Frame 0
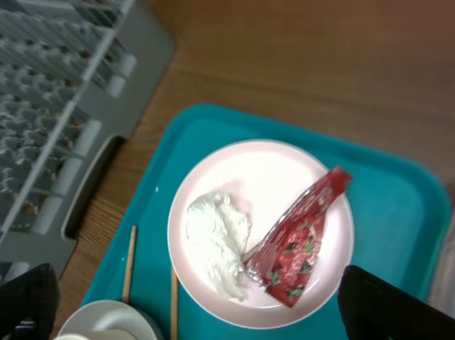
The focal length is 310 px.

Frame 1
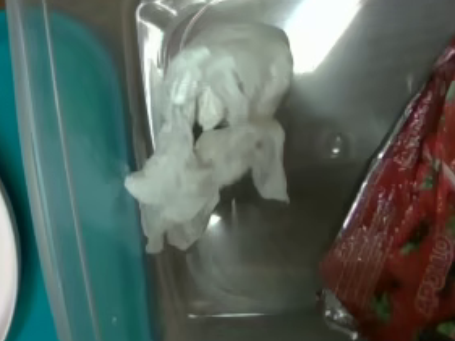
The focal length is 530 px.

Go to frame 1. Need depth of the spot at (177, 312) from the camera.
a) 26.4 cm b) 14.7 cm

a

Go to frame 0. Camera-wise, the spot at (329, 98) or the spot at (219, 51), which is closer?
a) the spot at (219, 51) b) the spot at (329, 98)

b

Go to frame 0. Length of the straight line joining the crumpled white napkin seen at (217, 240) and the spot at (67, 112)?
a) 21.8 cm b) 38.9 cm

a

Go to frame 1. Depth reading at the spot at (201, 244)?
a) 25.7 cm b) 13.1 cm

a

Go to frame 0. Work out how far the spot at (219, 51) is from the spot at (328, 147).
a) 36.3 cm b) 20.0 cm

b

